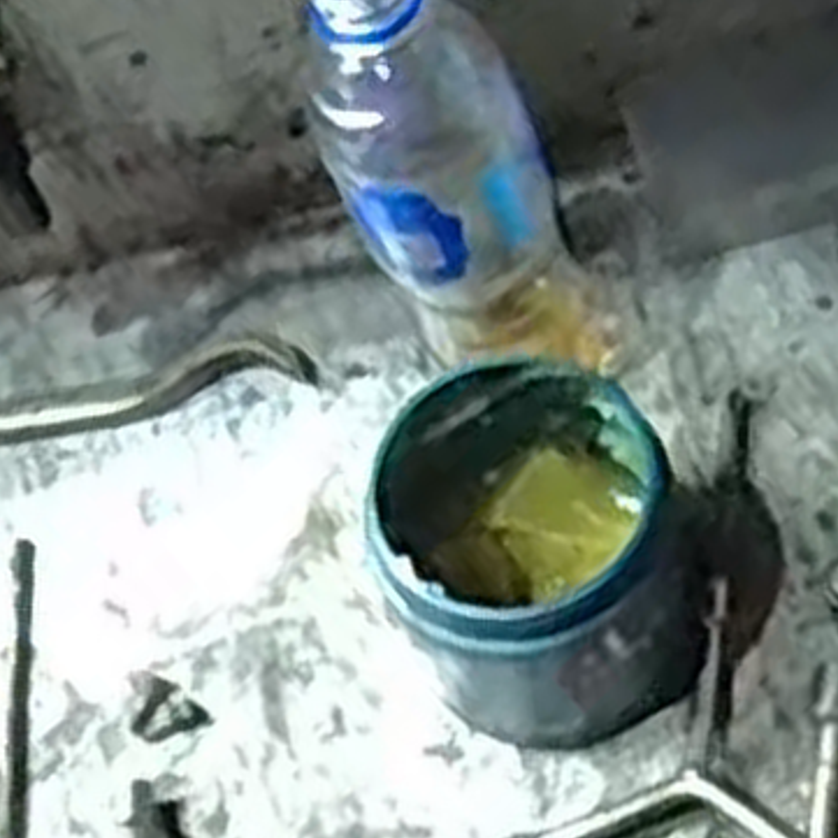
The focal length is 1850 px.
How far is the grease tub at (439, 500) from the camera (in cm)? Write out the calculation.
Endpoints: (538, 360), (538, 752)
Physical size ≈ 12.1 cm
Size in pixels = 752 − 360 = 392 px
Depth = focal length × physical size / size in pixels = 1850 × 12.1 / 392 = 57.1 cm
